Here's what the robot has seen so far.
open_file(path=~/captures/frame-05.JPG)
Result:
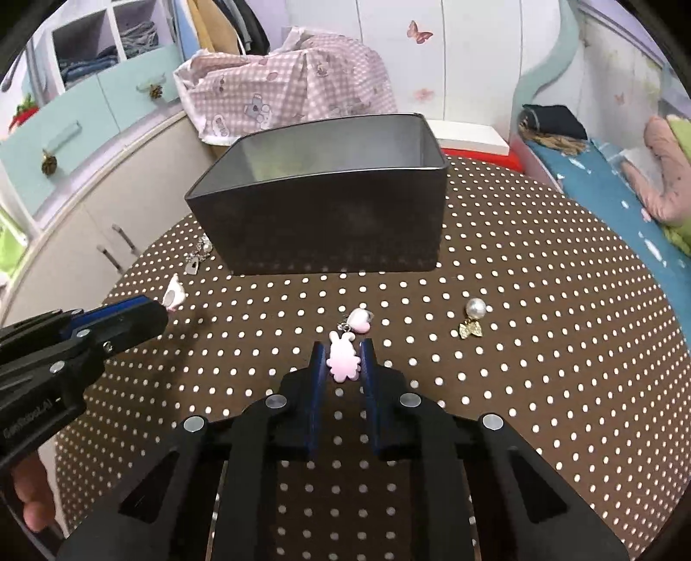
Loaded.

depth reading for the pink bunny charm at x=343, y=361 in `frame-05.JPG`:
12.5cm
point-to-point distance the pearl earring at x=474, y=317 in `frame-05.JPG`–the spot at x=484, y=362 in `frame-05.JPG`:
2.5cm
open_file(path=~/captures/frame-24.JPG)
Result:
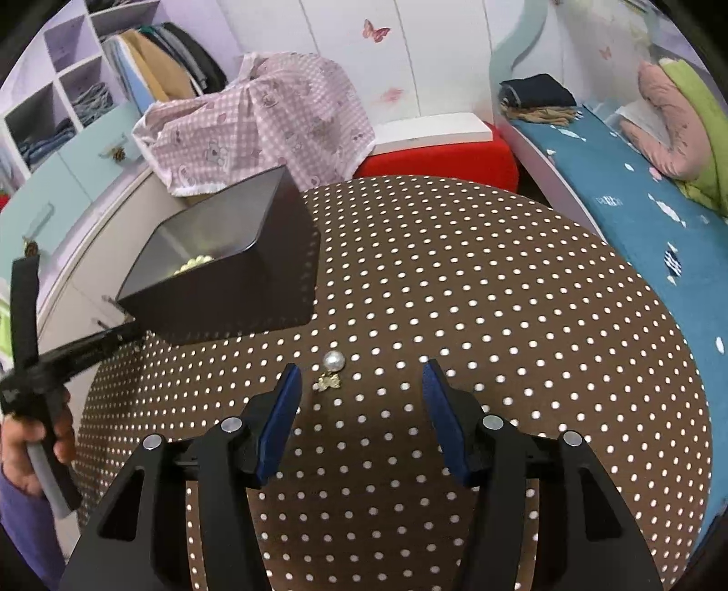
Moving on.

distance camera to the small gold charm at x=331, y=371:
14.9cm
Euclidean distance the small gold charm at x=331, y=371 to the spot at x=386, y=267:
7.8cm
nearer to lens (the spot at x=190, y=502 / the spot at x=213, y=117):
the spot at x=190, y=502
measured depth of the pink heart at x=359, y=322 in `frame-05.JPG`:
13.5cm
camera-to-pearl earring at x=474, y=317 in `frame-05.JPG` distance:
12.7cm
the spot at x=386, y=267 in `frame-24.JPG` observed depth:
18.7cm
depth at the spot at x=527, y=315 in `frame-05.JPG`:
12.5cm
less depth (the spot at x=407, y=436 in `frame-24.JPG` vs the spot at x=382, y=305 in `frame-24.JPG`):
the spot at x=407, y=436 in `frame-24.JPG`
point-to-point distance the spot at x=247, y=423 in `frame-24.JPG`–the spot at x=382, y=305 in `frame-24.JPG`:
11.1cm
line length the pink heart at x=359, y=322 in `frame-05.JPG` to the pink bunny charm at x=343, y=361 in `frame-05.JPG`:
2.3cm
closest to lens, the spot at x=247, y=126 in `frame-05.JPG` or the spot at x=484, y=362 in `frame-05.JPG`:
the spot at x=484, y=362 in `frame-05.JPG`
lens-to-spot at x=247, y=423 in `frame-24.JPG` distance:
7.8cm
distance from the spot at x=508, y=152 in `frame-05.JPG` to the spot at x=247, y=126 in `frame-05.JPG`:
106.0cm
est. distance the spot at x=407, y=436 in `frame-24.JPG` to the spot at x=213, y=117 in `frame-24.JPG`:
81.0cm
